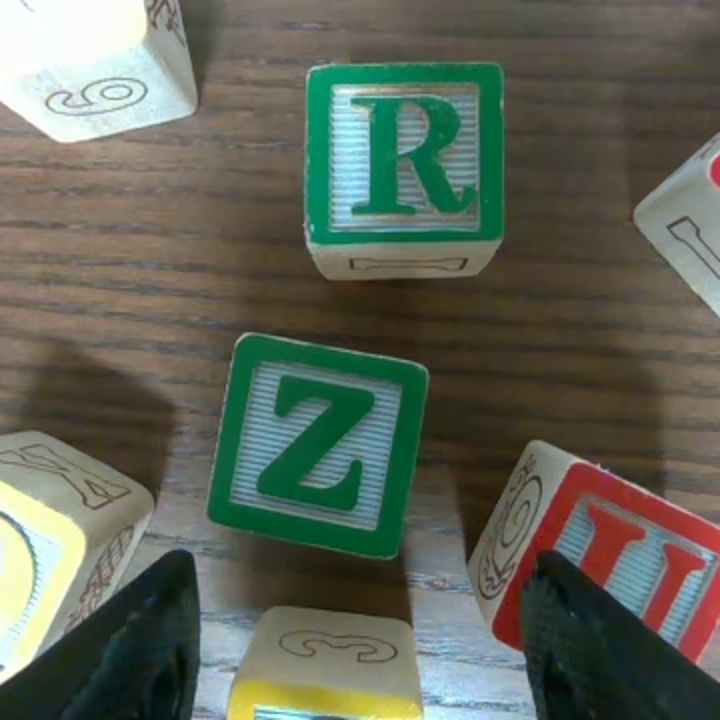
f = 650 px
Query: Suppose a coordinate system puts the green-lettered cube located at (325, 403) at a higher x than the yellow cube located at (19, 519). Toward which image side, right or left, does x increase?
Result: Right
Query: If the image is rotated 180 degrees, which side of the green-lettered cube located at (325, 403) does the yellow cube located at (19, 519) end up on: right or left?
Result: Right
